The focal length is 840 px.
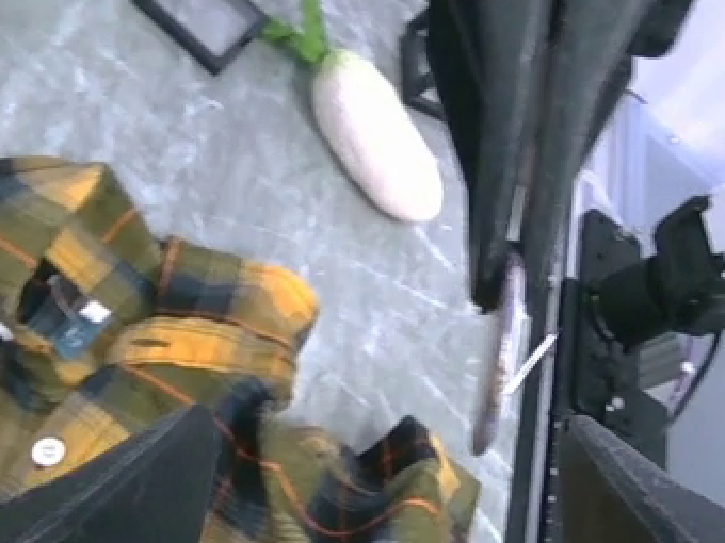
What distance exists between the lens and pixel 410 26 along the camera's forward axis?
67.8 centimetres

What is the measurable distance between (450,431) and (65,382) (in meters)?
0.256

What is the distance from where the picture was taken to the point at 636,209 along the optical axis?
789 millimetres

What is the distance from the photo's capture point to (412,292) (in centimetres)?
58.1

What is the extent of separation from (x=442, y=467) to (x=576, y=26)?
0.331 metres

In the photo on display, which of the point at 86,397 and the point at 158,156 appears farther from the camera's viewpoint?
the point at 158,156

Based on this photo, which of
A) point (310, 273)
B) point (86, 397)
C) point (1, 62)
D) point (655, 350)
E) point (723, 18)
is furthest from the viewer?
point (723, 18)

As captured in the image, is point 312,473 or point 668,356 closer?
point 312,473

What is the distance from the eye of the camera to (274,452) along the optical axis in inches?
15.33

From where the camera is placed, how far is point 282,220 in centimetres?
54.1

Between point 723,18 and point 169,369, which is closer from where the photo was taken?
point 169,369

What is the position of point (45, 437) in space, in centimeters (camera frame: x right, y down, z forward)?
(-14.2, 7.5, 38.0)

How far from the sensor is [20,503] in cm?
9.9

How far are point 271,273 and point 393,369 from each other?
117 mm

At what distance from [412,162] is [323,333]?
0.132 m

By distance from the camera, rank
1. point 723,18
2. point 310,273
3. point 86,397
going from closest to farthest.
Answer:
point 86,397 → point 310,273 → point 723,18

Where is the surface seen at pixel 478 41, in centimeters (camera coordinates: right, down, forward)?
(2.3, -4.6, 16.9)

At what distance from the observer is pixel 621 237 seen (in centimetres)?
73.5

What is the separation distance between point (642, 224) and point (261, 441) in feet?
1.691

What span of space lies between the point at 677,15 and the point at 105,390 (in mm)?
307

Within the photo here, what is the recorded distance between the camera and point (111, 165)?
488 mm

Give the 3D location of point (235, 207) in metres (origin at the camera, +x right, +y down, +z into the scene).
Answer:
(-0.077, -0.039, 0.525)

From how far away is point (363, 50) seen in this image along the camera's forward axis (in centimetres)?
65.3
